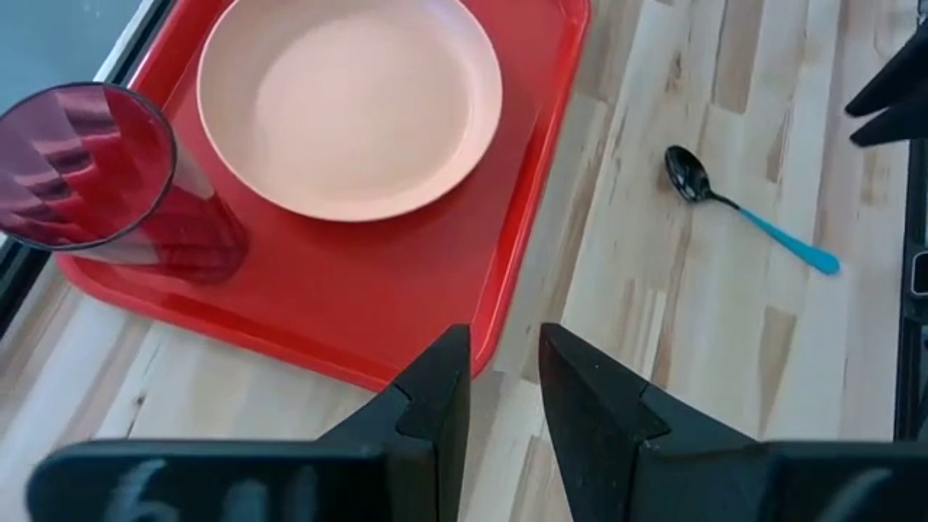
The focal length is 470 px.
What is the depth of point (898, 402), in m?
0.423
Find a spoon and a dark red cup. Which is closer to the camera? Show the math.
Spoon: at (688, 174), depth ≈ 43.6 cm
Dark red cup: at (110, 200), depth ≈ 28.8 cm
Compare the depths: 28.8 < 43.6
Answer: dark red cup
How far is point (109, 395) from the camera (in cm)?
34.8
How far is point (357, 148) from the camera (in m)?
0.412
